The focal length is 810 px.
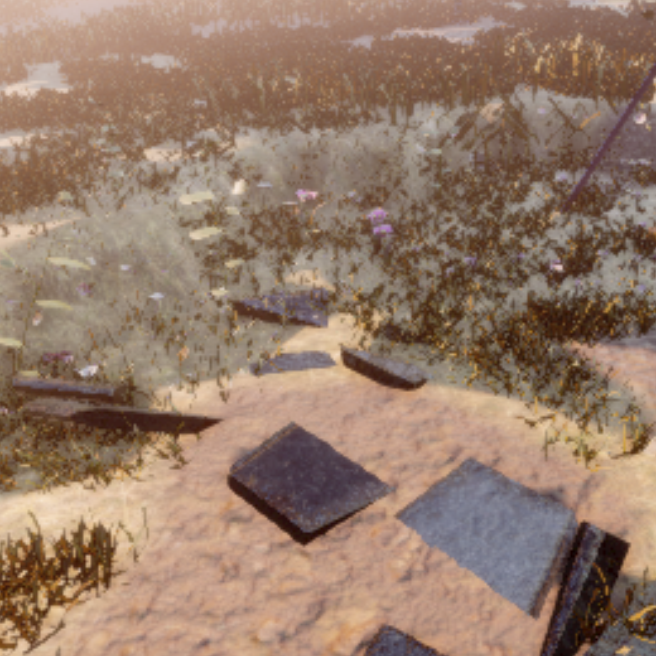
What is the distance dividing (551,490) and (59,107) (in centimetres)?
1630

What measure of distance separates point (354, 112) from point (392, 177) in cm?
208

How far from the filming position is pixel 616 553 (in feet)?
21.0

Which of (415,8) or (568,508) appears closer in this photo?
(568,508)

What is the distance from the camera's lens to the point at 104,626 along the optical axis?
6678mm

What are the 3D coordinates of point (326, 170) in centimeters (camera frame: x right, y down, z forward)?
(10, -317, 1642)

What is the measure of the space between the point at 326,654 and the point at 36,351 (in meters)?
6.50

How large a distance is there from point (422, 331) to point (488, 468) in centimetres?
292

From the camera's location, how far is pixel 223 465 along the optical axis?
8444 millimetres

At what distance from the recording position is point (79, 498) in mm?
8242

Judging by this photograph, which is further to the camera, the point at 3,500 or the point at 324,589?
the point at 3,500

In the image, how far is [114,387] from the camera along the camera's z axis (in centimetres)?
926

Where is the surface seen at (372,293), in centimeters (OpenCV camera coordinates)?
(71, -49, 1163)

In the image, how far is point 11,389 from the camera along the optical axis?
1010 cm

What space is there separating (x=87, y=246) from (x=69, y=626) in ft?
21.2

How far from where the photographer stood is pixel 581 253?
476 inches

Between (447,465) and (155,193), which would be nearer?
(447,465)

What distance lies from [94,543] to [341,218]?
9.19 meters

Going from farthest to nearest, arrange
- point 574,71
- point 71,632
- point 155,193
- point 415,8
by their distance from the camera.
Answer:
point 415,8 > point 574,71 > point 155,193 > point 71,632

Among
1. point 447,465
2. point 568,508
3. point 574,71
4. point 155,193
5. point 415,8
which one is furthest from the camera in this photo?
point 415,8

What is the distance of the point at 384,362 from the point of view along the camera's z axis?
9.79m

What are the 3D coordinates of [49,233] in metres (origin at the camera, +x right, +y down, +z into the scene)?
(-3.81, -1.34, 12.30)

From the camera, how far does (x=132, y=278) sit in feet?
39.7
